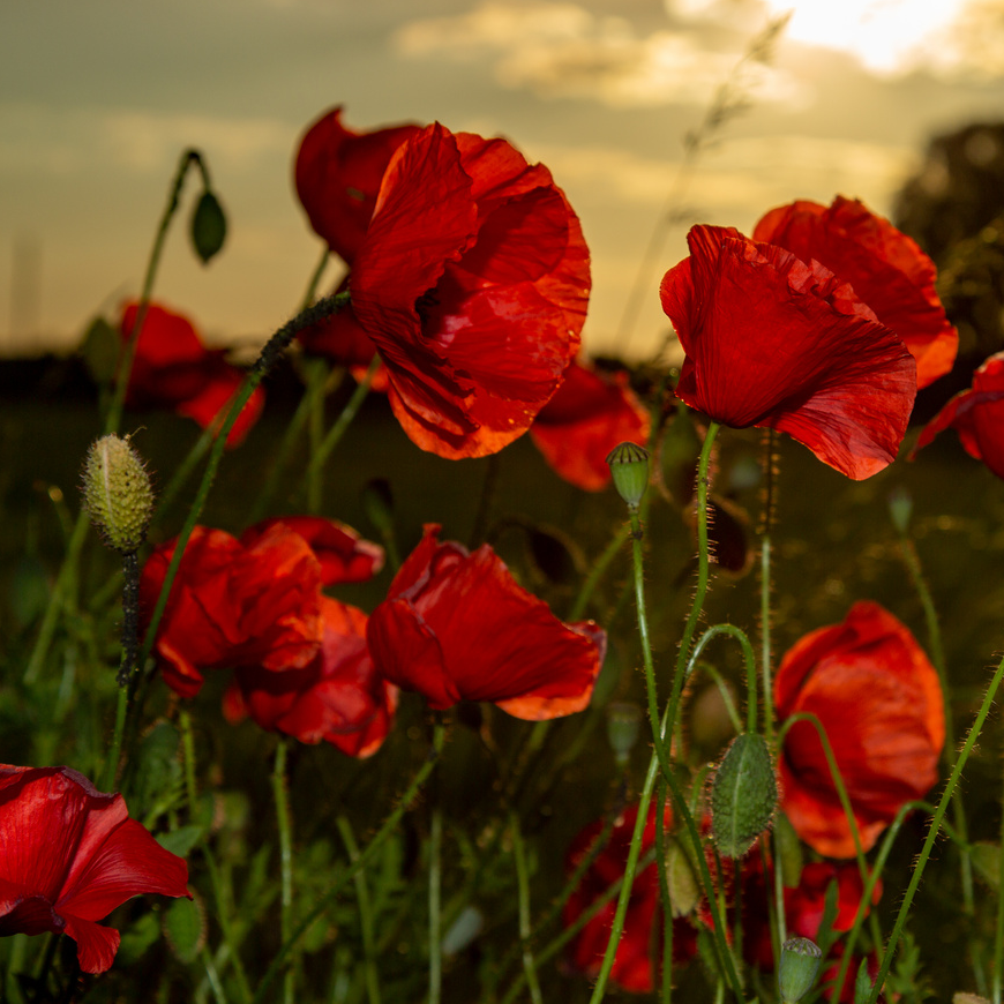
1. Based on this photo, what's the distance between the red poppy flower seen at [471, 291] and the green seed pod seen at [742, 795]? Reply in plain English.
The distance from the red poppy flower seen at [471, 291] to the green seed pod seen at [742, 795] is 120 millimetres.
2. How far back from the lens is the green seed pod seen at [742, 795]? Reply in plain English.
Relative to the camera, the green seed pod seen at [742, 795] sits at a depth of 336 millimetres.
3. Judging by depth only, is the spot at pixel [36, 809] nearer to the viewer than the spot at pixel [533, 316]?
Yes
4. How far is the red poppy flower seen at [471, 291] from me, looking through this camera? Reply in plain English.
The distance from the camera to the red poppy flower seen at [471, 291] is 396 millimetres.
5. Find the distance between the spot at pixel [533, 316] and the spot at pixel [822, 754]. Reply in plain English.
distance from the spot at pixel [533, 316] to the spot at pixel [822, 754] is roughly 122 millimetres
